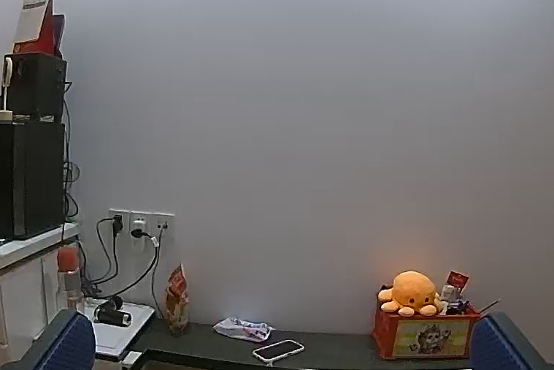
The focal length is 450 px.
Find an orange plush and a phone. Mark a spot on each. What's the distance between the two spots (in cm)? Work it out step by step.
Orange plush: pixel (411, 295), depth ≈ 133.9 cm
Phone: pixel (273, 352), depth ≈ 136.8 cm
Difference across the image ≈ 46.9 cm
Depth difference = 136.8 - 133.9 = 2.9 cm
Distance = √(difference across the image² + depth difference²) = √(46.9² + 2.9²) = 47.0 cm
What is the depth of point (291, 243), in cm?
153.6
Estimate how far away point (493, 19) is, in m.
1.449
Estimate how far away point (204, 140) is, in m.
1.507
